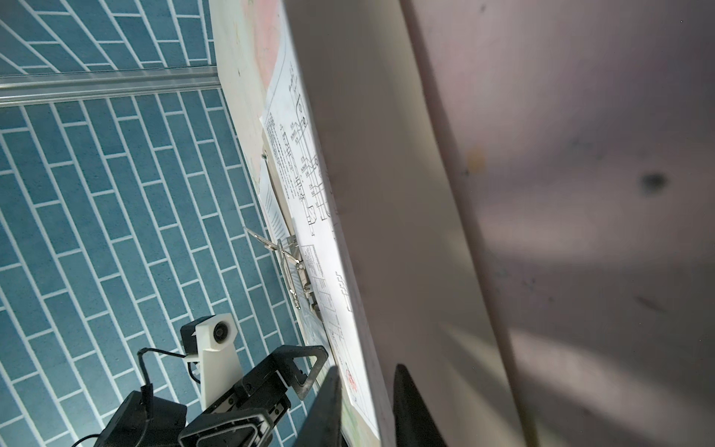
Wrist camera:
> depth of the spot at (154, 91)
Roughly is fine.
Roughly 0.53 m.
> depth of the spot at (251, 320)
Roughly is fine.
Roughly 0.63 m.
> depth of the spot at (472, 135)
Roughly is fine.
Roughly 0.06 m.
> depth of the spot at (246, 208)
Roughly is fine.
Roughly 0.62 m.
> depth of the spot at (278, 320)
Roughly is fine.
Roughly 0.66 m.
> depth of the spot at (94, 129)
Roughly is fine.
Roughly 0.49 m.
